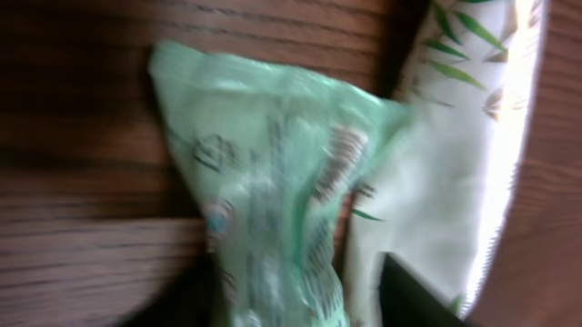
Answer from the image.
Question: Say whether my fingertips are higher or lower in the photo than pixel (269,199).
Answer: The fingertips are lower in the photo.

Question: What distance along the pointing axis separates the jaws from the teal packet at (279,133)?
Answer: 0.3 in along the approach axis.

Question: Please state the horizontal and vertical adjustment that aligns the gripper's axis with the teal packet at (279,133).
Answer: You'd move 0.1 in left and 1.7 in up.

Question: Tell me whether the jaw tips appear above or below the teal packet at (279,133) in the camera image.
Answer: The jaw tips appear below the teal packet at (279,133) in the camera image.

